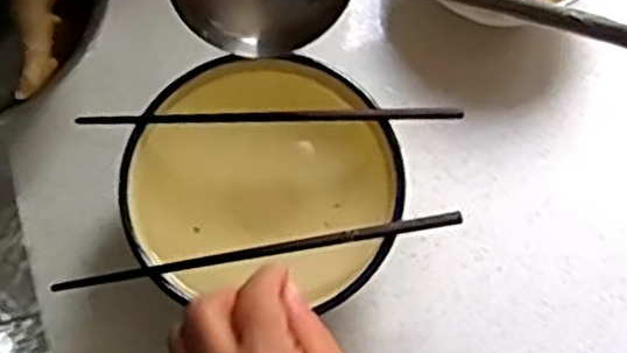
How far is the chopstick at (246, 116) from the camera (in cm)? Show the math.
Edge pixels: (75, 119), (465, 114)
Physical span ~ 25.2 cm
Span in the image = sqrt((465 - 75)**2 + (119 - 114)**2) = 390 px
Focal length ~ 840 px
Distance from the camera = focal length * physical span / span in the image = 840 * 25.2 / 390 = 54.3 cm
